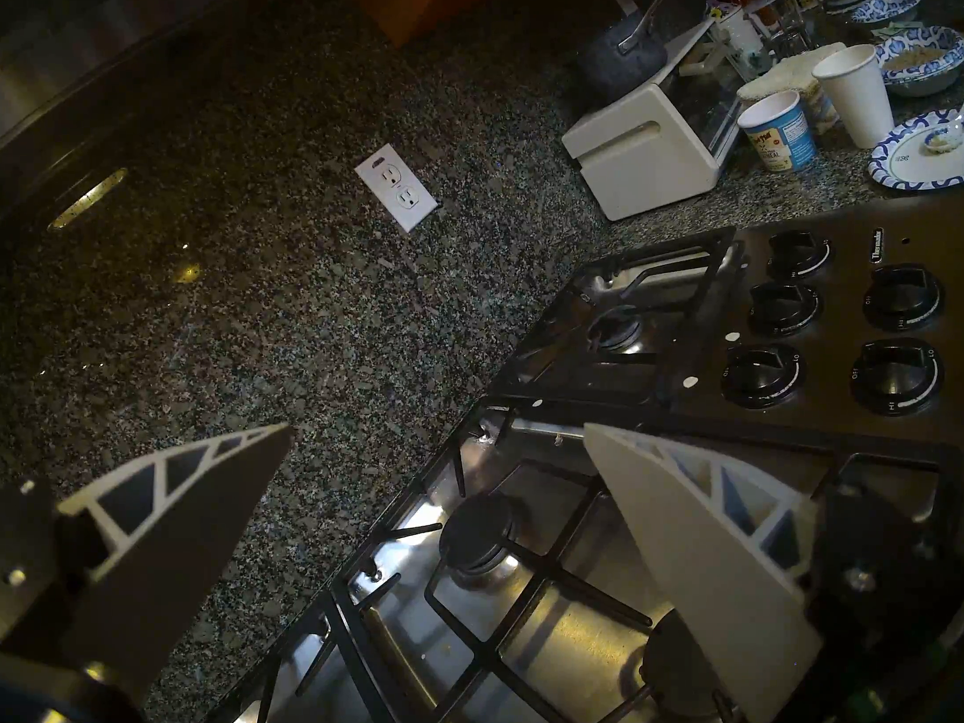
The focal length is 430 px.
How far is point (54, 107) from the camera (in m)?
0.375
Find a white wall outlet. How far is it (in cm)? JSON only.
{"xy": [383, 170], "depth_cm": 59.0}
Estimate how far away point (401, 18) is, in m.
0.567
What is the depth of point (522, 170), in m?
0.706
